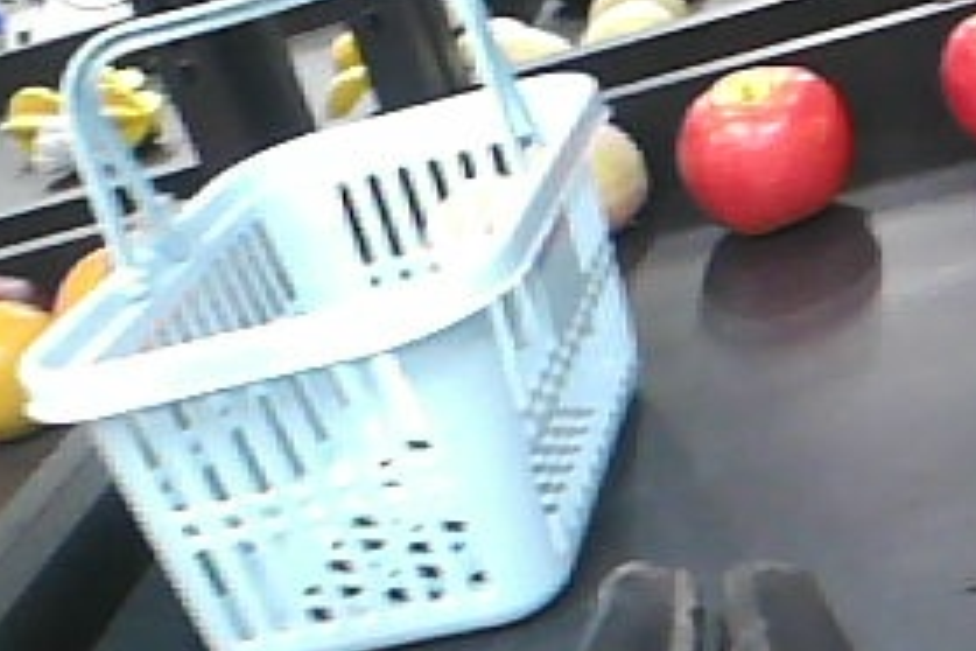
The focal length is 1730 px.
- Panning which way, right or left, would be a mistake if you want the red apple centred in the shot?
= left
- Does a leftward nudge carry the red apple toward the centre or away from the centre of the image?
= toward the centre
